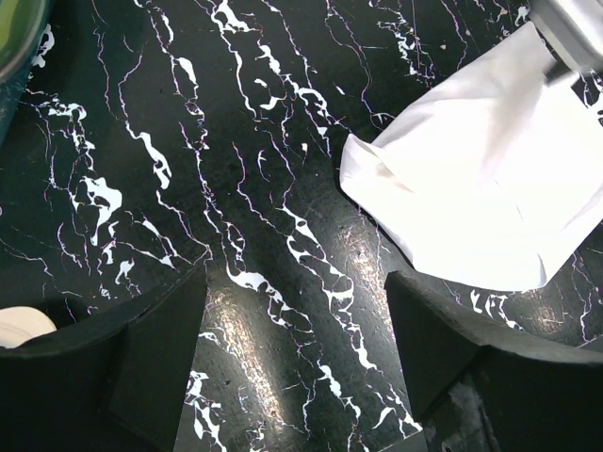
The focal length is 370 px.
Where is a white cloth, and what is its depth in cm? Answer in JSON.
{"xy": [482, 179], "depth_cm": 31.8}
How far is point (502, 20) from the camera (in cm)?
33.0
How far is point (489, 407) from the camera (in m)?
0.071
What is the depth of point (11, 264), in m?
0.299
